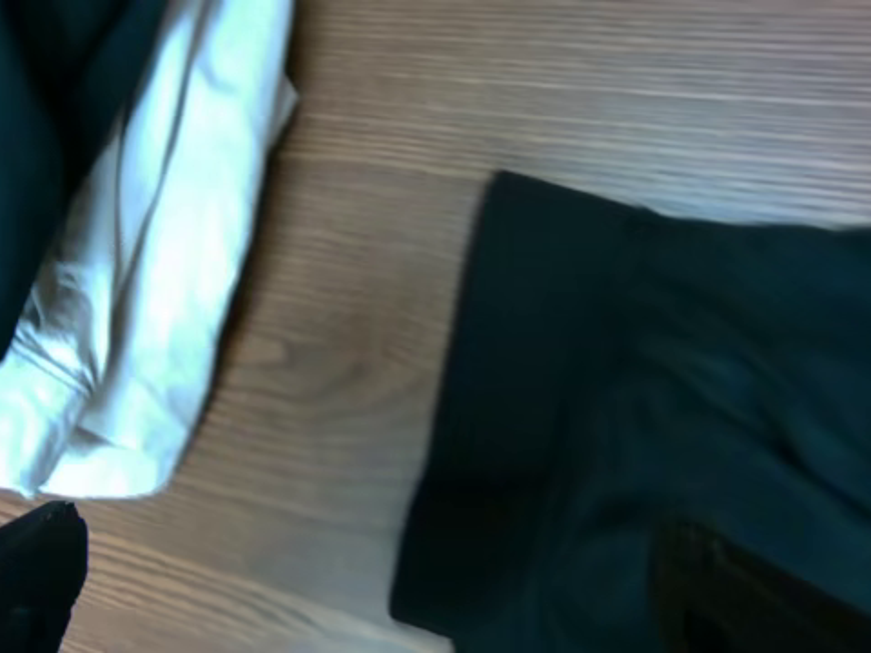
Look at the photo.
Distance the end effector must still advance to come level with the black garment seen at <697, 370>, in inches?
5.3 in
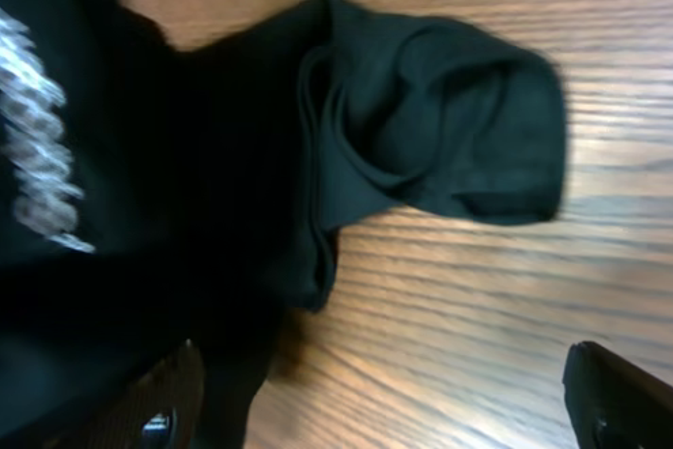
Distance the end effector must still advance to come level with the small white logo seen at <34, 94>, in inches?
2.2 in
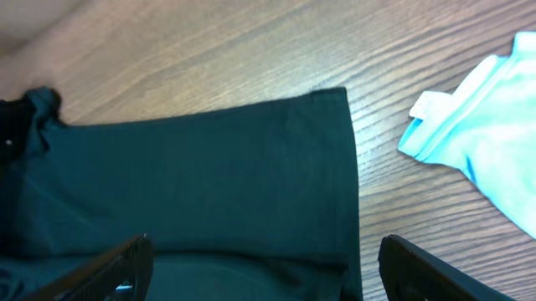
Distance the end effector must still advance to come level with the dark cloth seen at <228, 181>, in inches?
7.3 in
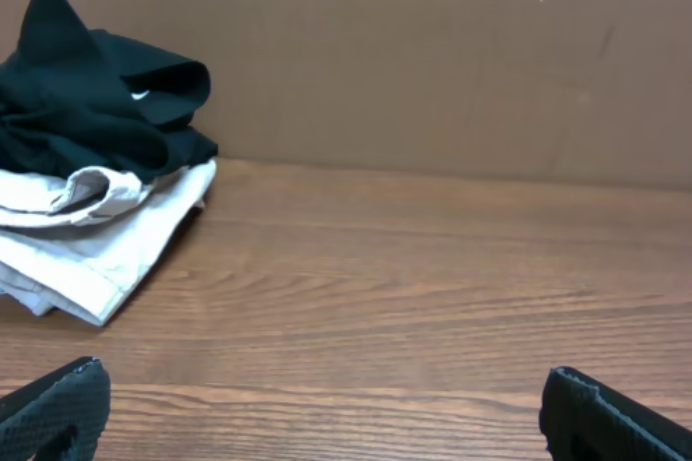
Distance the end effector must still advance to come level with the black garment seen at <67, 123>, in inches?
10.4 in
